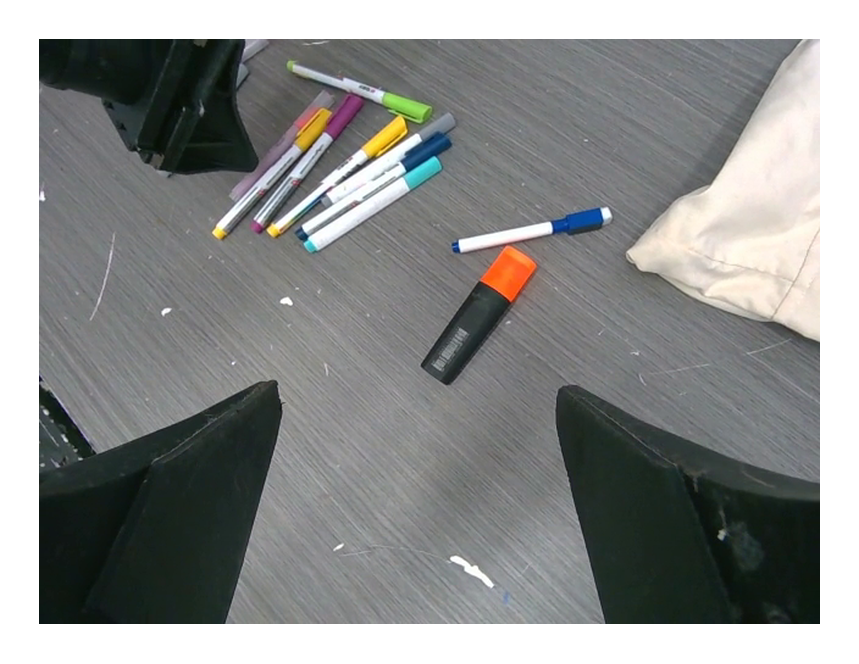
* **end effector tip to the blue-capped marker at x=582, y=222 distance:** 0.237m.
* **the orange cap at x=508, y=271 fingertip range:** 0.202m.
